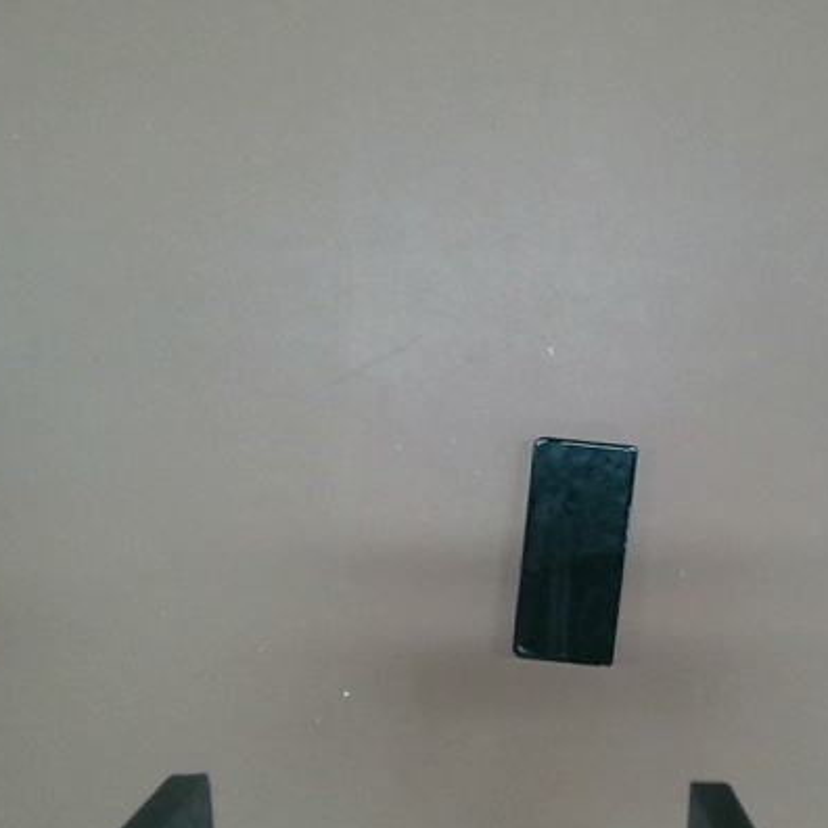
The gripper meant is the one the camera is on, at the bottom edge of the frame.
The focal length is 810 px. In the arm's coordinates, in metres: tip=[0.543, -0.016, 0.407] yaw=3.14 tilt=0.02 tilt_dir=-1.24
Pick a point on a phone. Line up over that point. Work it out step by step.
Phone: at (582, 481)
Spot straight below the gripper: (493, 532)
Gap right in the image: about 0.062 m
Gap up in the image: about 0.035 m
Image right, in the arm's axes = (cos(yaw), sin(yaw)) = (cos(3.14), sin(3.14)) = (-1.000, 0.002)
Image up, in the arm's axes = (-sin(yaw), cos(yaw)) = (-0.002, -1.000)
Move = gap right * image right + gap up * image up = 0.062 * (-1.000, 0.002) + 0.035 * (-0.002, -1.000) = (-0.062, -0.035) m
New position = tip + move = (0.543, -0.016) + (-0.062, -0.035) = (0.481, -0.051) m
Distance to move = sqrt((-0.062)^2 + (-0.035)^2) = 0.071 m
Lined up before moving (within 0.02 m)? 0.071 >= 0.02, so no
